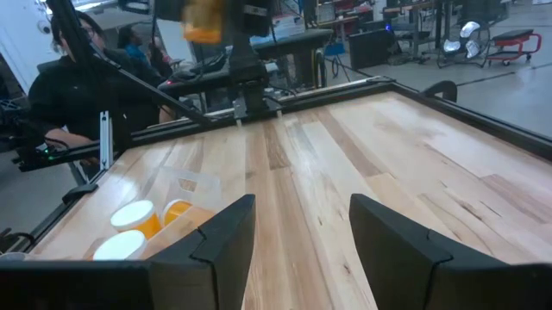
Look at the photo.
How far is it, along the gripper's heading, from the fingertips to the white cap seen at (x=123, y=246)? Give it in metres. about 0.112 metres
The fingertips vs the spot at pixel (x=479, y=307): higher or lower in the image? higher
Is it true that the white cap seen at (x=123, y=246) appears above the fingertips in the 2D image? no
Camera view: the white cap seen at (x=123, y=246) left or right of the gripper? left
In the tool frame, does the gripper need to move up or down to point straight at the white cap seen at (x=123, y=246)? down
